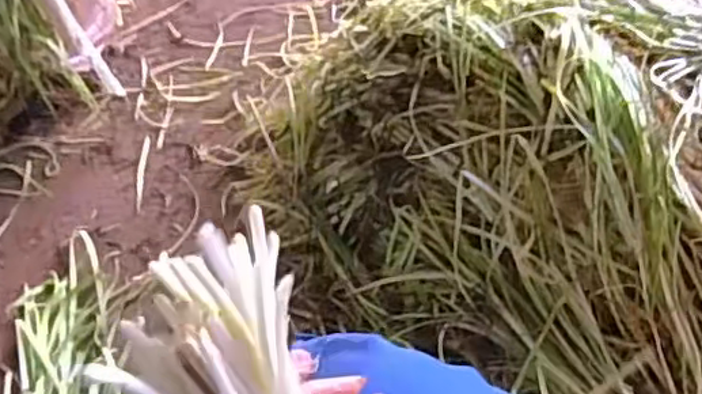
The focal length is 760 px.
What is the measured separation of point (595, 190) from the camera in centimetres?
74.9

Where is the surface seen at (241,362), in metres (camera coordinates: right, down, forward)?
(-0.040, 0.062, 0.284)

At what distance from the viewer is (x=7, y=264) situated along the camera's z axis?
1.084 m

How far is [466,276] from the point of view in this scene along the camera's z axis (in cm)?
81.8

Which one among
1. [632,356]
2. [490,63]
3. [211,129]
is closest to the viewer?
[632,356]

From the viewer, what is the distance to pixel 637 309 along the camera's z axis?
0.732 meters

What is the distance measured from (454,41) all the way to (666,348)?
0.404 meters

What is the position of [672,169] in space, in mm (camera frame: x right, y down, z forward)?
(315, -28, 716)

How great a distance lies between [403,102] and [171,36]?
606 mm

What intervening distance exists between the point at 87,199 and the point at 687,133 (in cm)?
82.3

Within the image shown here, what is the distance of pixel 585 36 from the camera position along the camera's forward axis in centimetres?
77.6

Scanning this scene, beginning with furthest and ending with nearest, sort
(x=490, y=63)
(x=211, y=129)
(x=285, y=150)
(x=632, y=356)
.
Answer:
1. (x=211, y=129)
2. (x=285, y=150)
3. (x=490, y=63)
4. (x=632, y=356)

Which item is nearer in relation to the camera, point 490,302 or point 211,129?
point 490,302

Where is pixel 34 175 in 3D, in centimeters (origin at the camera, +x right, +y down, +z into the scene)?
(-45.4, -2.6, 118.2)

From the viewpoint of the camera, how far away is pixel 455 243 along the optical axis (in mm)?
822

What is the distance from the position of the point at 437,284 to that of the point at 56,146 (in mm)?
672

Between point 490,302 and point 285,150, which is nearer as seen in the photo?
point 490,302

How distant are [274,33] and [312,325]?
1.863ft

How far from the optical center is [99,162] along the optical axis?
3.894 feet

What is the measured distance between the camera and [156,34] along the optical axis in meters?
1.361

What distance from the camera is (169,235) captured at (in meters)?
1.077

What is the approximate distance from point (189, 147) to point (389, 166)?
0.389 m
